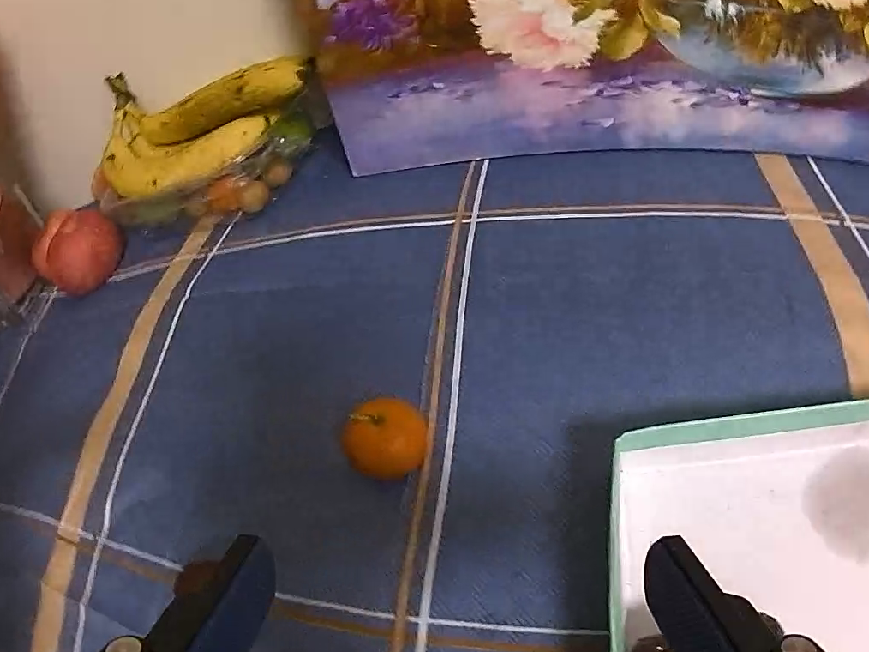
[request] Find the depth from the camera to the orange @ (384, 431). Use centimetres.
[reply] 21.4 cm
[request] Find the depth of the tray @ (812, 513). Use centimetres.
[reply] 17.5 cm
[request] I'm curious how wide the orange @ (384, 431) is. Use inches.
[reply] 1.4 in
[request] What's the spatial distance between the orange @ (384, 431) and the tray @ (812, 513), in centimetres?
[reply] 18.2 cm
